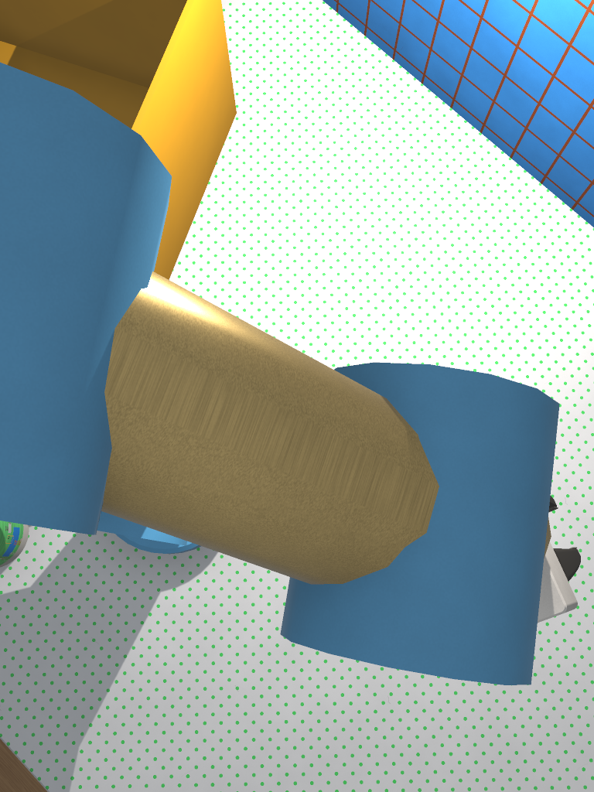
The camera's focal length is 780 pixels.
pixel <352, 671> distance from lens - 27.7 inches.
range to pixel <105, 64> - 31.7 inches.
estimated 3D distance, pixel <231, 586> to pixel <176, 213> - 13.8 inches.
